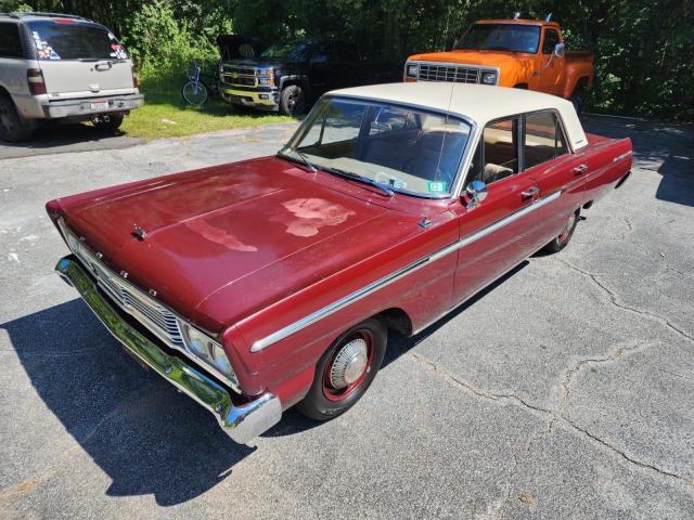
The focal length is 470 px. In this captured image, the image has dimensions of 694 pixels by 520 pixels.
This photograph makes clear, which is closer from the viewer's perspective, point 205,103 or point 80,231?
point 80,231

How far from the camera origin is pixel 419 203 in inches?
118

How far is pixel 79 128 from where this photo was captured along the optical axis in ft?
31.1

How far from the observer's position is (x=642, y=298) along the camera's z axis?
169 inches

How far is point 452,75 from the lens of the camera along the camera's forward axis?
29.1ft

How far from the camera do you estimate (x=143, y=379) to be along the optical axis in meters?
3.08

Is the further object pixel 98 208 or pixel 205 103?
pixel 205 103

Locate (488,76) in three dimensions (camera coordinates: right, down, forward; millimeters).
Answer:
(2498, -3245, 8352)

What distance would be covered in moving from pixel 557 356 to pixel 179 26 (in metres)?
19.4

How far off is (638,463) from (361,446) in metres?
1.55

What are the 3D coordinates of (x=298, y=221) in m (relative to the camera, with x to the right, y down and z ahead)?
(-0.28, -0.23, 2.79)

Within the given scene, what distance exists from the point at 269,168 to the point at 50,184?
4.32m

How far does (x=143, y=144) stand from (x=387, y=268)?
7436mm

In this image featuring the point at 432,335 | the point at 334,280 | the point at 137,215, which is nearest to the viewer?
the point at 334,280

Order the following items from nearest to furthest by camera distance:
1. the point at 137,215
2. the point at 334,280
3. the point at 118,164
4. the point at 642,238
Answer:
the point at 334,280 < the point at 137,215 < the point at 642,238 < the point at 118,164

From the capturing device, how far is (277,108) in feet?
36.9

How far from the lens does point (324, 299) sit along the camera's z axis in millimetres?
2309

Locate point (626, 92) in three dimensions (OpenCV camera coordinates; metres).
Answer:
(8.27, -4.96, 14.01)

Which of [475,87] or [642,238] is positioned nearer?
[475,87]

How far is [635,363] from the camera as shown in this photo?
346 centimetres

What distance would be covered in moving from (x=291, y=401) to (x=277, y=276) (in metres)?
0.65

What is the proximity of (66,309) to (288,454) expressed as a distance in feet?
7.63

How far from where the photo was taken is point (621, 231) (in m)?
5.74
